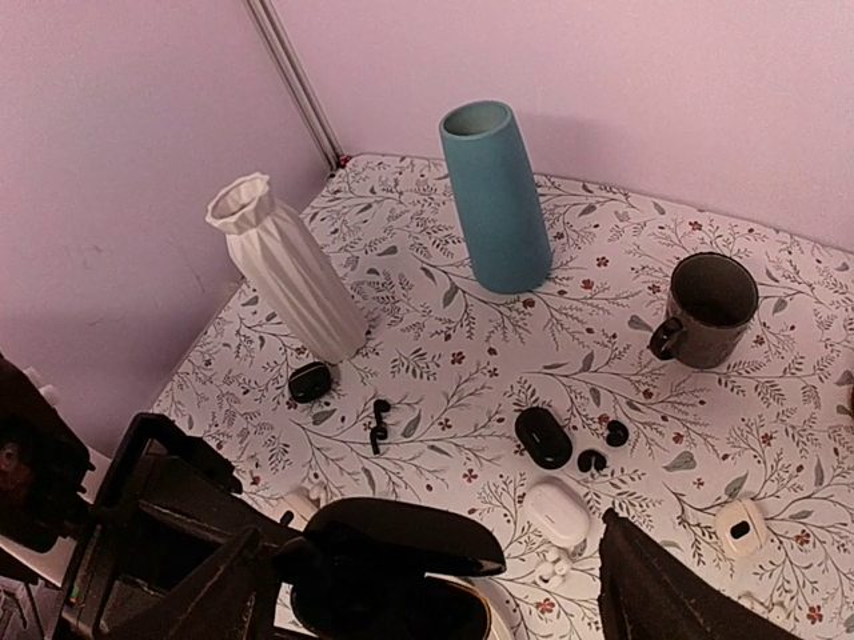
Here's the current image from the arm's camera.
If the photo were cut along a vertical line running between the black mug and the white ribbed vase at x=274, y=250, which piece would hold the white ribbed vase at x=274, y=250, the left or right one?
Left.
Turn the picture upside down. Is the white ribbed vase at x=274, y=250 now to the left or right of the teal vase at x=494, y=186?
Right.
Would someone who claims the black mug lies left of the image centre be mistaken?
Yes.
